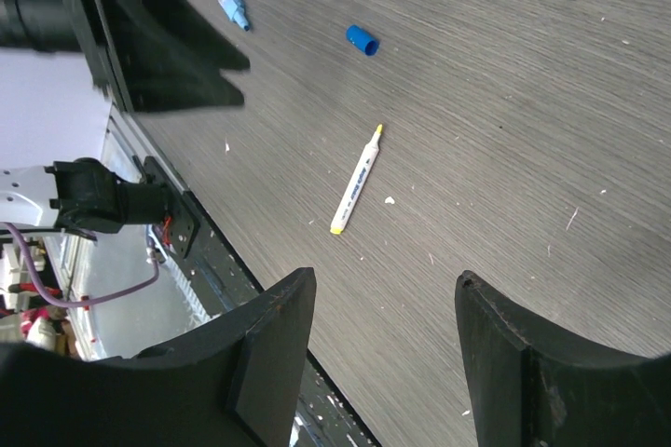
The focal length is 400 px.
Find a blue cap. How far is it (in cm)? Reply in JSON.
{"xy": [358, 36], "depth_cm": 35.7}
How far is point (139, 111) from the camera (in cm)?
29.5
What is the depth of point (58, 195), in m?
0.489
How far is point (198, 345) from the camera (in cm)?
7.8
